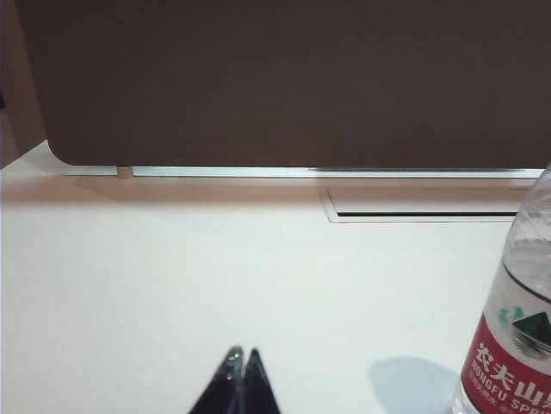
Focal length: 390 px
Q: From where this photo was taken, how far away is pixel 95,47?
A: I'd say 51.0 cm.
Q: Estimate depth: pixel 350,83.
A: Approximately 55.6 cm.
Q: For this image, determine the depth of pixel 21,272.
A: Looks like 39.7 cm.
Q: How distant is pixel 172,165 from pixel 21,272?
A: That's roughly 26.7 cm.
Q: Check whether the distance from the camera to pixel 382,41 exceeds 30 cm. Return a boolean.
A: true
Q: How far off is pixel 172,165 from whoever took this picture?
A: 60.9 cm.
